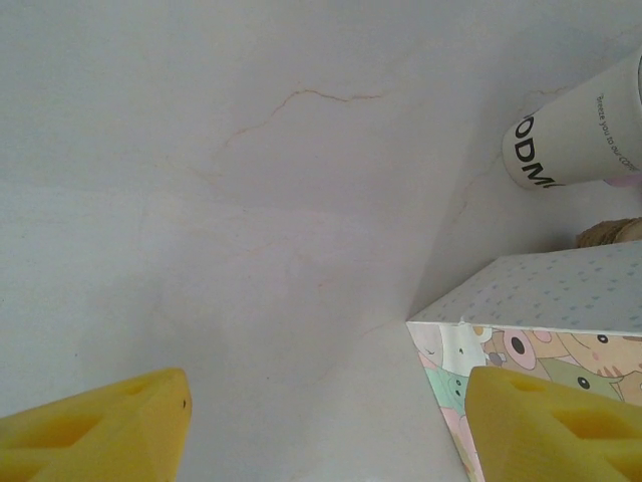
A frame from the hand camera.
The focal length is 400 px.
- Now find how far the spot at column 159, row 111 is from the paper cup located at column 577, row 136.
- about 0.280 metres
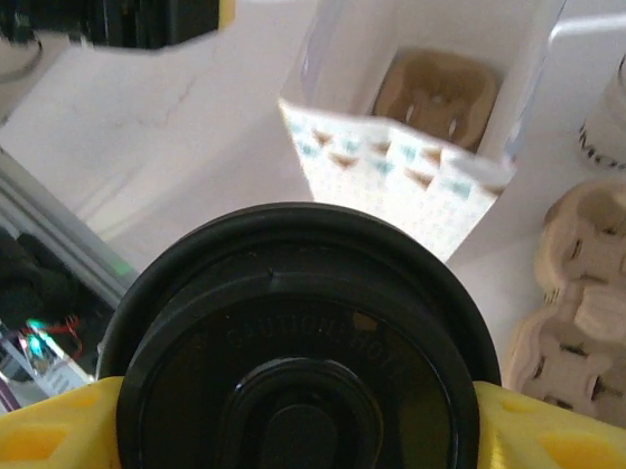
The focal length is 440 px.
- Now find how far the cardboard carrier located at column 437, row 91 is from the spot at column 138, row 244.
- about 0.373 metres
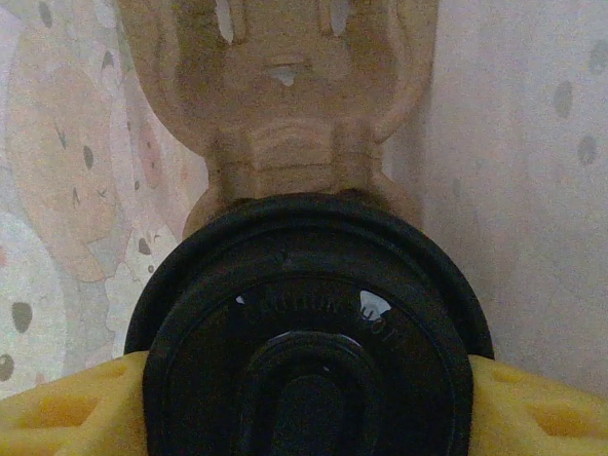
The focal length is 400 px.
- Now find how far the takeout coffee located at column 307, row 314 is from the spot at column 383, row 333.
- about 0.015 metres
